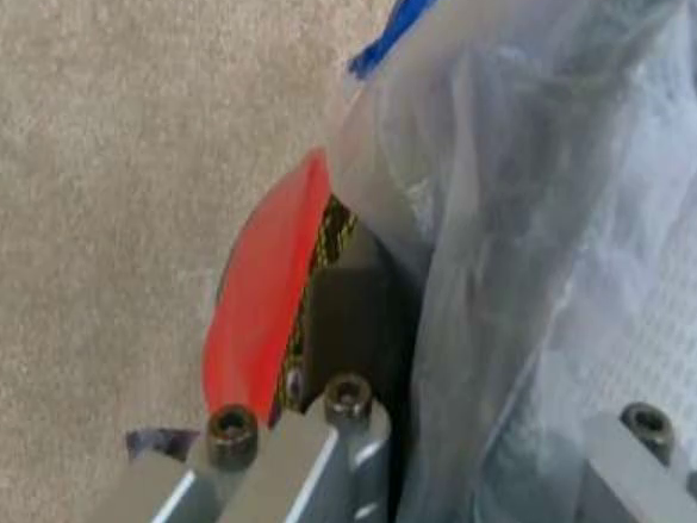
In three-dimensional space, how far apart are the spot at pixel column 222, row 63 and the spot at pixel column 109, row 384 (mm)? 204
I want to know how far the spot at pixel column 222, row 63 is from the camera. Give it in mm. 464
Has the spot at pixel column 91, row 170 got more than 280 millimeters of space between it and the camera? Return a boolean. True
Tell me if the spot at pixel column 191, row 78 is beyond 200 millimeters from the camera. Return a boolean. True
